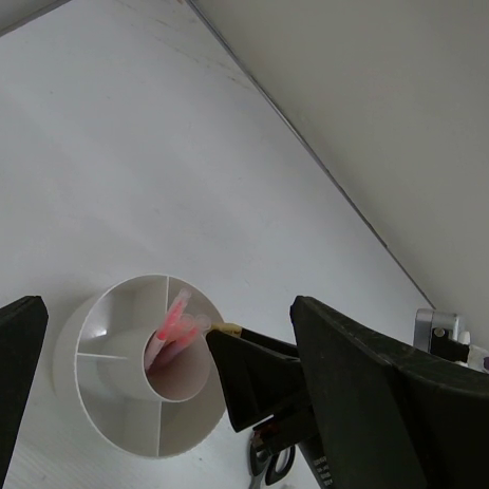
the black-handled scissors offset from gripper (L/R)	9.6 cm to the right
